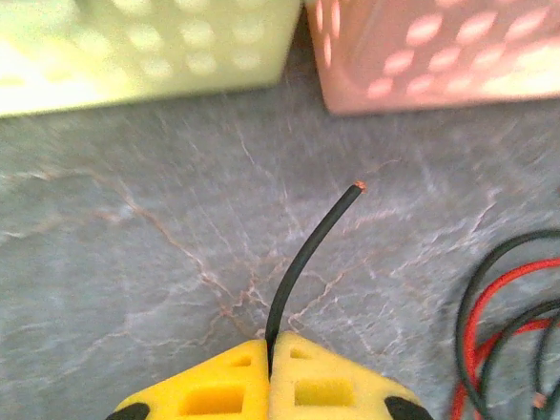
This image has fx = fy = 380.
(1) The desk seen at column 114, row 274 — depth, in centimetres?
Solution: Around 12.8cm.
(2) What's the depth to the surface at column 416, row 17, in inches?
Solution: Around 3.7in.
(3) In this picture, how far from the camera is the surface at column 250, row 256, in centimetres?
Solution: Around 13.5cm.
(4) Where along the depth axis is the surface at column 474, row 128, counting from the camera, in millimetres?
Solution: Around 157mm.
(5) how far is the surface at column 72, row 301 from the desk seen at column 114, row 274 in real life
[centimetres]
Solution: Around 1.6cm.
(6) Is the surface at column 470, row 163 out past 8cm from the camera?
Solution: Yes.
